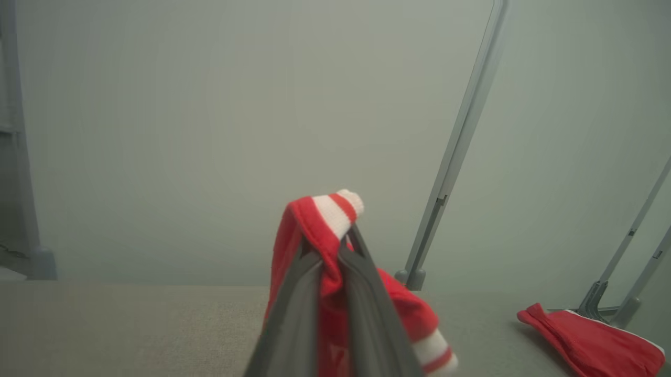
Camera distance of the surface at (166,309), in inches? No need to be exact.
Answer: ~13 in
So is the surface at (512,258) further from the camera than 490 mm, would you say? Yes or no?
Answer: yes
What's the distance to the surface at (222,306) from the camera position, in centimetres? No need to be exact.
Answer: ~35 cm
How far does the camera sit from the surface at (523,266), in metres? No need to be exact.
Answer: ~0.94 m
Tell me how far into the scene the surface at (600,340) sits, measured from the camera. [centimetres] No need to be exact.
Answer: ~36 cm
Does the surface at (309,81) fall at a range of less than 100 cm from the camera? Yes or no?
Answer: yes
